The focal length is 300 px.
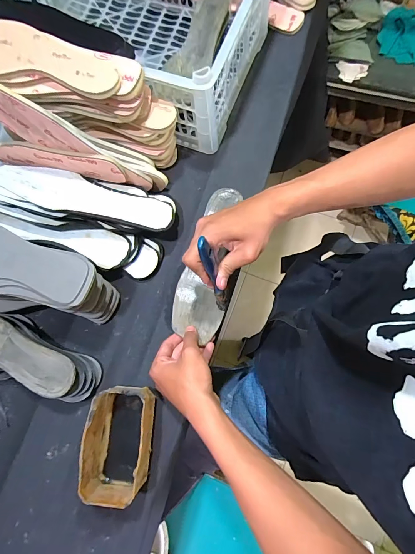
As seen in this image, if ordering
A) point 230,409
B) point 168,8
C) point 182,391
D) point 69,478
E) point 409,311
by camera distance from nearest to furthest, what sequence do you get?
point 409,311 < point 182,391 < point 69,478 < point 230,409 < point 168,8

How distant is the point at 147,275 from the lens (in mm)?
484

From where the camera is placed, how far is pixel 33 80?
402 mm

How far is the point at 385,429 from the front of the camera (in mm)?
241

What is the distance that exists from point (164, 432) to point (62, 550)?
0.628 feet

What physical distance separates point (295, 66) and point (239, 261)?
0.463m

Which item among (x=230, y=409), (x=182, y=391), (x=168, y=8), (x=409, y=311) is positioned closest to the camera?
(x=409, y=311)

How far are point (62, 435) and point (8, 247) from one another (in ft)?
0.898

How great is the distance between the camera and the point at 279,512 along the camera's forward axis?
0.270 metres

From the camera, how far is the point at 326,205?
1.211 ft

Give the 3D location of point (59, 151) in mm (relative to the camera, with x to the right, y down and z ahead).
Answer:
(-219, -186, 448)

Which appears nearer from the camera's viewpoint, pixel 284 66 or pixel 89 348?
pixel 89 348

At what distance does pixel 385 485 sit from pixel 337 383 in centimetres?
9.3

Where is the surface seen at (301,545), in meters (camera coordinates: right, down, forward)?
(0.079, 0.224, 0.251)

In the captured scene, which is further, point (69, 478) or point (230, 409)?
point (230, 409)

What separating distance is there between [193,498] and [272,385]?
0.364m

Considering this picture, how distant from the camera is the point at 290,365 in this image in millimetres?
409

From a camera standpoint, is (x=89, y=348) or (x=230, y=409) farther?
(x=230, y=409)

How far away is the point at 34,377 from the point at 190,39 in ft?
1.920

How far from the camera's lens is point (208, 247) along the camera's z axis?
1.106 ft

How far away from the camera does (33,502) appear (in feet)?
1.363

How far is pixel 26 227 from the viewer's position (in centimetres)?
48.0

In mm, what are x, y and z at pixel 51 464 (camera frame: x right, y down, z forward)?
(-218, 261, 425)
